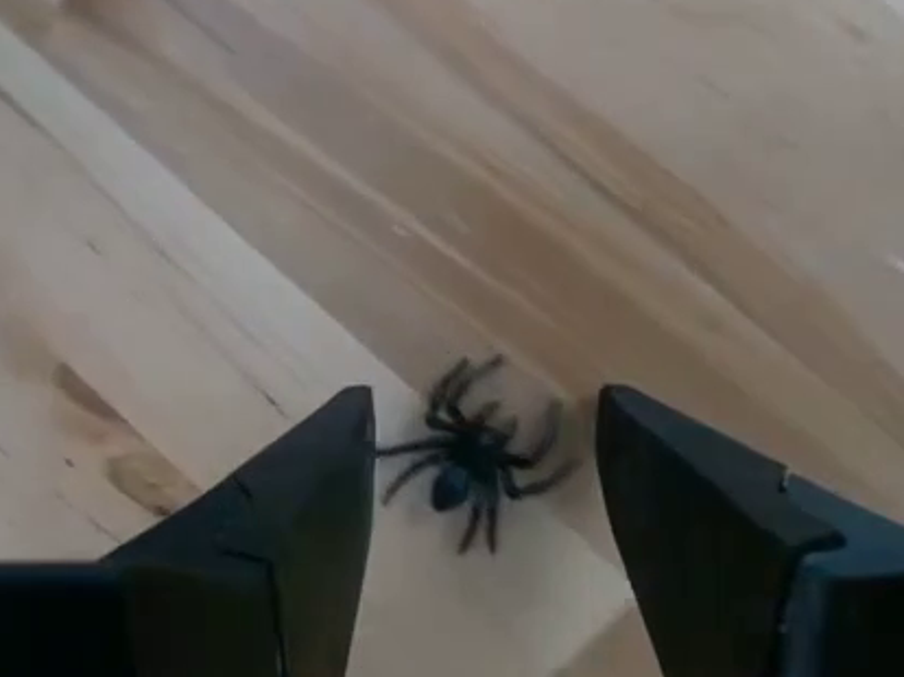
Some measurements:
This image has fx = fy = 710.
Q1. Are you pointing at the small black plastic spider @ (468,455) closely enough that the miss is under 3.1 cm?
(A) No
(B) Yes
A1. (B) Yes

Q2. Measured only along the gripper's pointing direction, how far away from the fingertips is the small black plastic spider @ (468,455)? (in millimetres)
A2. 7 mm

